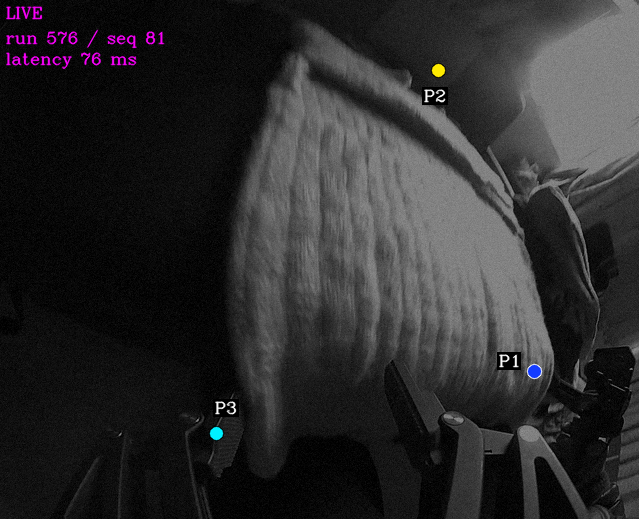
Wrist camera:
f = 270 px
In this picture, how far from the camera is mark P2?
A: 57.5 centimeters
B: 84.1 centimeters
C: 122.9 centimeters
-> B
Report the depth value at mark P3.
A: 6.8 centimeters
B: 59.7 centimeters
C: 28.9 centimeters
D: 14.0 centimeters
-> A
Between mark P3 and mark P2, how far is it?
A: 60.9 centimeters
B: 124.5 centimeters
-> B
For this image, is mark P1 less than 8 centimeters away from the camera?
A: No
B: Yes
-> A
